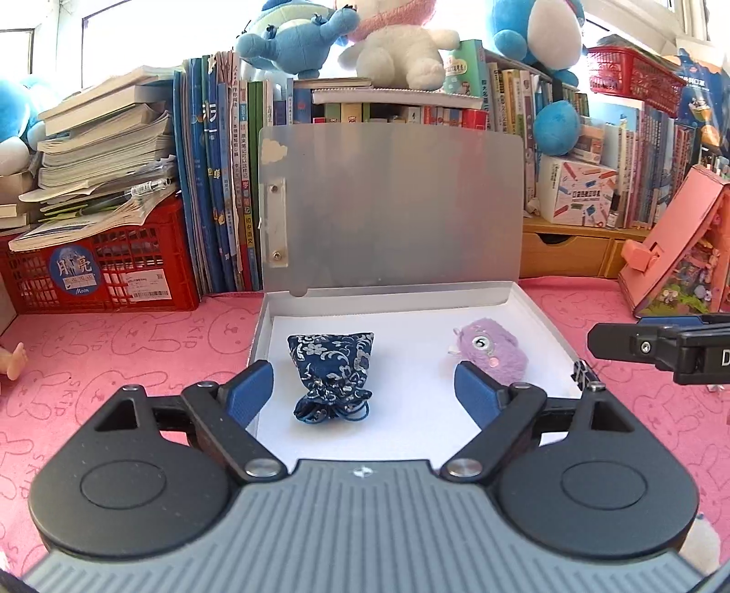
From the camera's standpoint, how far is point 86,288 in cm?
35.2

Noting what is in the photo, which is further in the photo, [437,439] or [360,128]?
[360,128]

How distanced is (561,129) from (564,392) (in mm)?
327

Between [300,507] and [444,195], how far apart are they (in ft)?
1.22

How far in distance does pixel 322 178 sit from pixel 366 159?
0.173 feet

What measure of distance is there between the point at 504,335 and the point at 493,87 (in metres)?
0.33

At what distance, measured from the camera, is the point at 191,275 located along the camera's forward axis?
37.9 cm

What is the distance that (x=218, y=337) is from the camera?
0.34 metres

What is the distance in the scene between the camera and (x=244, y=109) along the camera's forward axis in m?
0.32

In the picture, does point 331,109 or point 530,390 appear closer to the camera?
point 530,390

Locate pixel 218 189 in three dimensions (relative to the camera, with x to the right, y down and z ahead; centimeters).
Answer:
(-16.2, -10.9, 34.4)

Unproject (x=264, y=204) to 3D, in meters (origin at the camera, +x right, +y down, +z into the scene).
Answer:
(-0.109, -0.090, 0.354)

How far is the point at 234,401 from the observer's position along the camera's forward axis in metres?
0.10

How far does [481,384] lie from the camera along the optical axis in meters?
0.11

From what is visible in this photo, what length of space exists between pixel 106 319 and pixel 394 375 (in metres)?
0.37

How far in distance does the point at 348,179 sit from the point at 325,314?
0.15 metres

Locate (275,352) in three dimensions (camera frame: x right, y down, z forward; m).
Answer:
(-0.087, 0.064, 0.323)

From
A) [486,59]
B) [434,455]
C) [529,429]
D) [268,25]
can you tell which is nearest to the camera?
[529,429]

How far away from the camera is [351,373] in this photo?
270mm

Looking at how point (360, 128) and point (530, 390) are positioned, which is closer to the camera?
point (530, 390)

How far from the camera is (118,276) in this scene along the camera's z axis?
0.35 m

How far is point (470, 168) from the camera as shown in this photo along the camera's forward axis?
1.213 feet

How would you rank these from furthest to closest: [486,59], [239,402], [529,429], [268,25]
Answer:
[486,59], [268,25], [239,402], [529,429]
